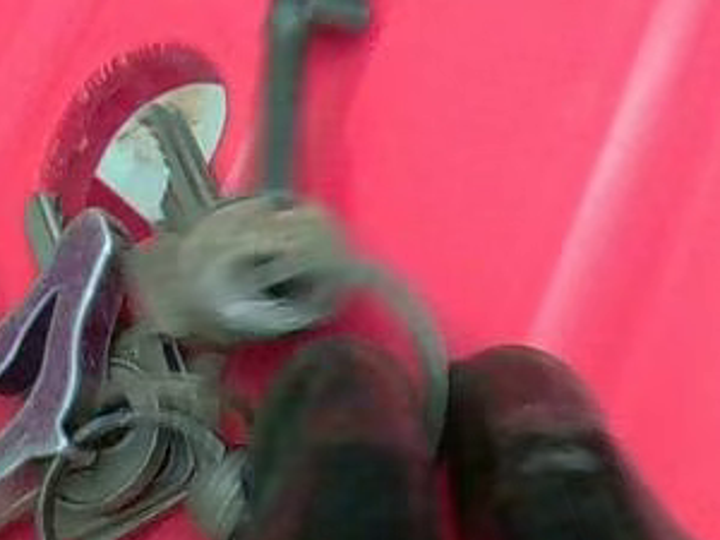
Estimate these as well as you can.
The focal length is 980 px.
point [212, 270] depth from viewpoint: 113 mm.
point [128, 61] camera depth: 152 mm.
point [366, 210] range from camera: 125 mm.
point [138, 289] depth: 120 mm.
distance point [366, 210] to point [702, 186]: 41 mm.
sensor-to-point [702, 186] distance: 113 mm.
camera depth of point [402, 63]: 133 mm.
